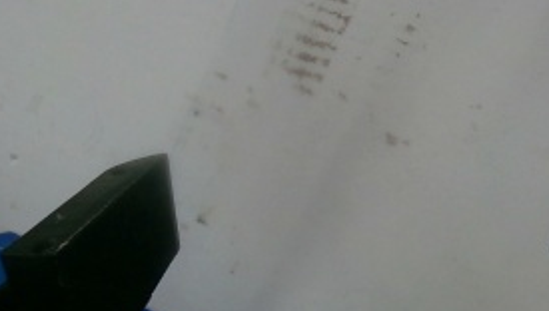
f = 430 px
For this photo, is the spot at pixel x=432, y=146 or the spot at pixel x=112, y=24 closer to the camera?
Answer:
The spot at pixel x=432, y=146.
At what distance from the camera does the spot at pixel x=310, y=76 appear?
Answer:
Roughly 296 mm.
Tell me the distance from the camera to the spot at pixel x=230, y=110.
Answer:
Roughly 309 mm.
